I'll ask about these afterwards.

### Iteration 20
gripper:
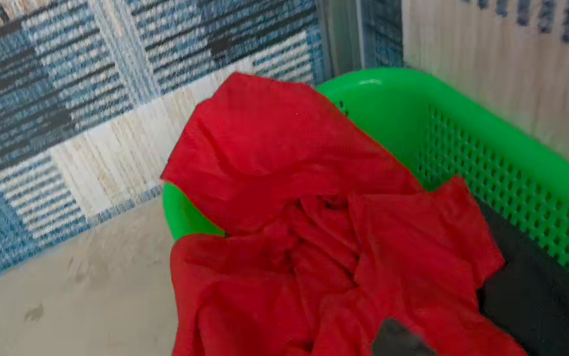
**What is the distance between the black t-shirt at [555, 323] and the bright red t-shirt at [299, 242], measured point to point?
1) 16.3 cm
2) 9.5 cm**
1

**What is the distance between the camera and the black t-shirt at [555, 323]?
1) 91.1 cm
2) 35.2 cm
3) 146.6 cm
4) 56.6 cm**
2

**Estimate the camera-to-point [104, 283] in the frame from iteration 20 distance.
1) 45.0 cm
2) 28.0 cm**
1

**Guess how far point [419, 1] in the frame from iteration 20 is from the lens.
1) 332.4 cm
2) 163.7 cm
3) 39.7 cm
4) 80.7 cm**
3


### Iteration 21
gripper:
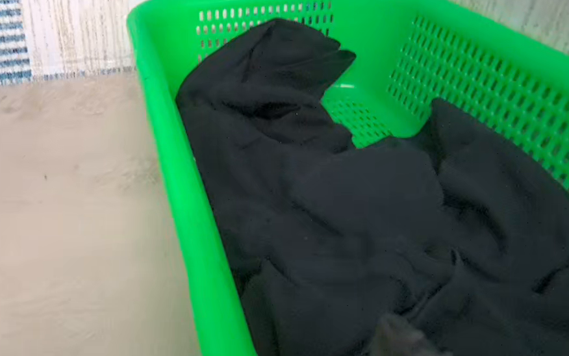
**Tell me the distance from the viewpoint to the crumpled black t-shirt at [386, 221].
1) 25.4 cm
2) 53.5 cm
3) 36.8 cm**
1

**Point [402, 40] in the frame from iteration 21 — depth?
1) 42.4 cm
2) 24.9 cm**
1

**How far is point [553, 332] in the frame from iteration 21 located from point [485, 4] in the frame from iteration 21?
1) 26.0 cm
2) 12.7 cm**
1

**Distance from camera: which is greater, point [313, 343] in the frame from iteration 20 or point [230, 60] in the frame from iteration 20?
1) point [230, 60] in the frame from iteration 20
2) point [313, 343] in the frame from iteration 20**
1

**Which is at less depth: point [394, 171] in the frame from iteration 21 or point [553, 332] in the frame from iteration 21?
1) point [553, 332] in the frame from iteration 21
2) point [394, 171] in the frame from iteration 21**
1

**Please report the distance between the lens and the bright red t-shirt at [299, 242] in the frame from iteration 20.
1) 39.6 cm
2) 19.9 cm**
1

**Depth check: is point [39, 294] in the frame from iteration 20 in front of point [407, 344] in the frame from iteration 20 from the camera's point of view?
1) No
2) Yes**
1

